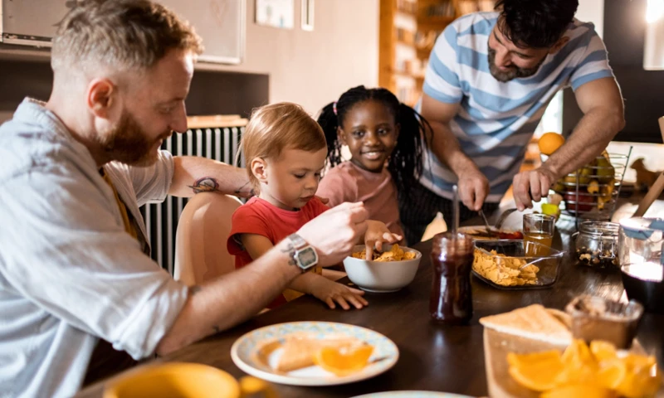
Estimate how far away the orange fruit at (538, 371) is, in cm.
76.2
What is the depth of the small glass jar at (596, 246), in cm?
154.5
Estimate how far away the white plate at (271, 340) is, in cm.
90.4
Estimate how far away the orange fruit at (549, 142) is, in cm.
227.9
